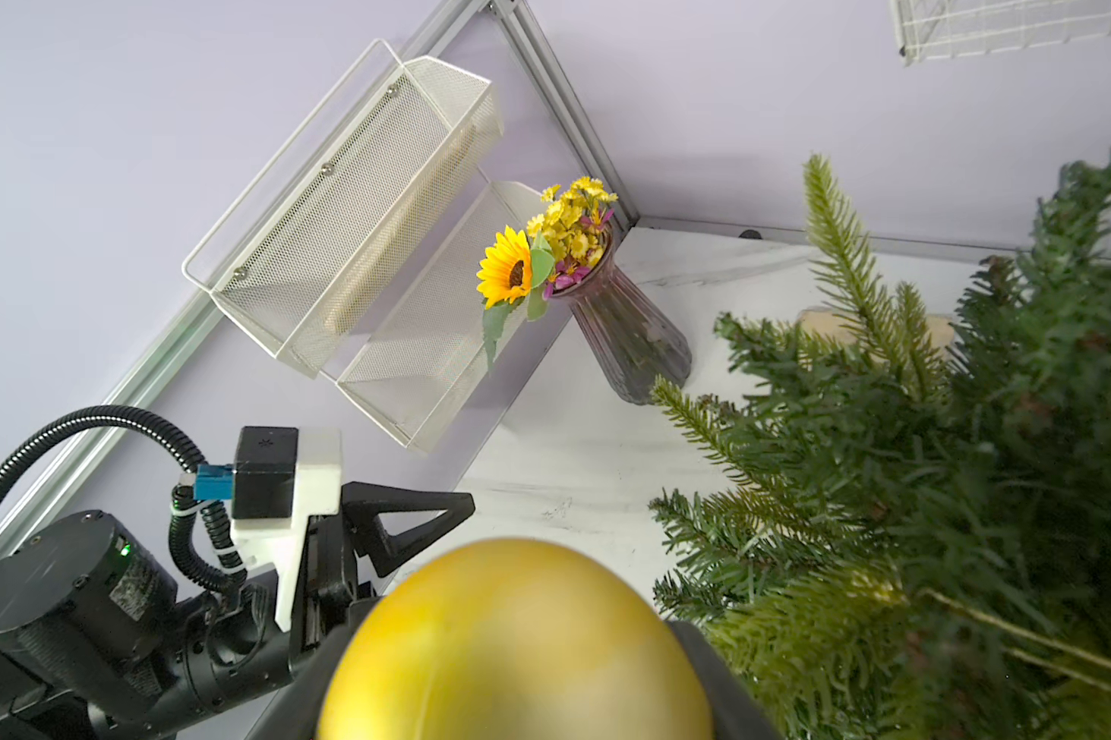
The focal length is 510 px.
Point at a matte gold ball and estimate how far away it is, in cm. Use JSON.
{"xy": [519, 705], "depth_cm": 6.4}
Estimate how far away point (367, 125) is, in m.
0.57
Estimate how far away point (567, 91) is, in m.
0.72
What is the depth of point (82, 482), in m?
0.51
